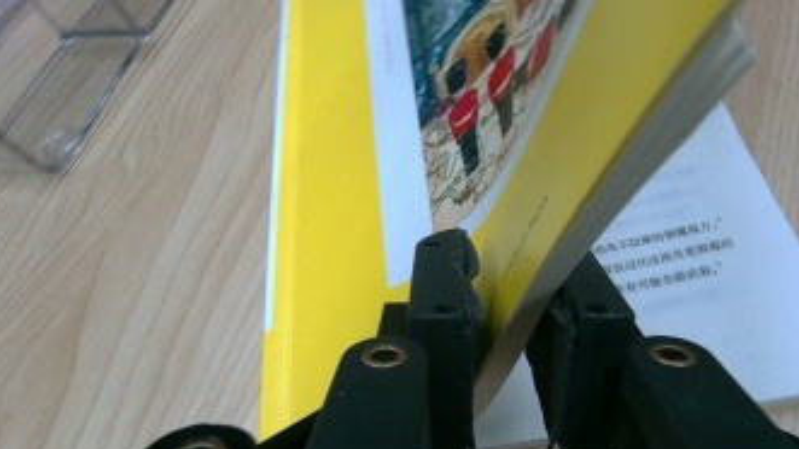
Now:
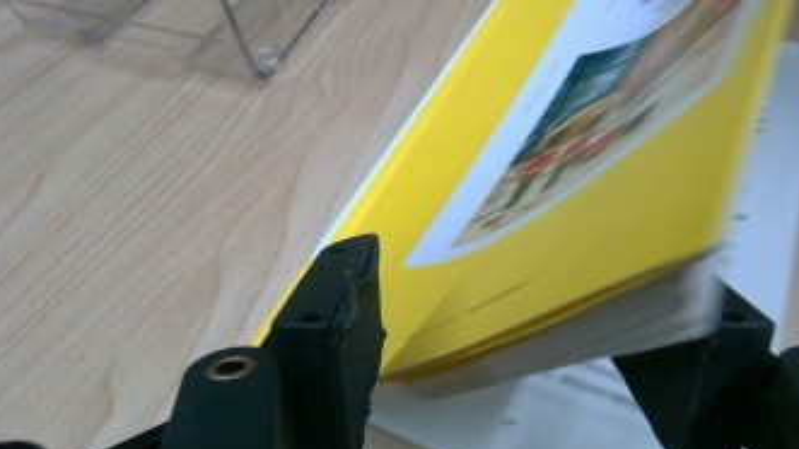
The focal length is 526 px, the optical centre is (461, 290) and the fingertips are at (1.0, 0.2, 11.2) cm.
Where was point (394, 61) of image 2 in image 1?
[205, 120]
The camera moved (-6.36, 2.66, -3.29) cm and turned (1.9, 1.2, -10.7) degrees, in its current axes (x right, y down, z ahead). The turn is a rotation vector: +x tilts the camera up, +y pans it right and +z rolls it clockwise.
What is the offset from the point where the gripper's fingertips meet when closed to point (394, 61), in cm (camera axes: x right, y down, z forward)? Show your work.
Match in image 1: (205, 120)
Lens distortion: small
Without the rotation = (205, 120) rotated by (-1.9, -1.2, 10.7) degrees = (229, 92)
Disparity in x = 229 - 394 = -165 px
Pixels from centre = 229 - 461 = -232 px
Depth = (focal length * move right - pixels from centre * move ahead) / disparity = (526 * (-6.36) - (-232) * (-3.29)) / (-165) = (-3345.36 - 763.28) / (-165) = -4108.64 / (-165) = 24.9 cm
Right of the camera = (x - centre x) * depth / focal length = (394 - 461) * 24.9 / 526 = -3.2 cm
Down from the camera = (y - centre y) * depth / focal length = (61 - 290) * 24.9 / 526 = -10.8 cm
From the fingertips = (right, down, depth) - fingertips = (-3.2, -10.8, 24.9) - (1.0, 0.2, 11.2) = (-4.2, -11.0, 13.7) cm
Would closing now pinch that exact spot? no
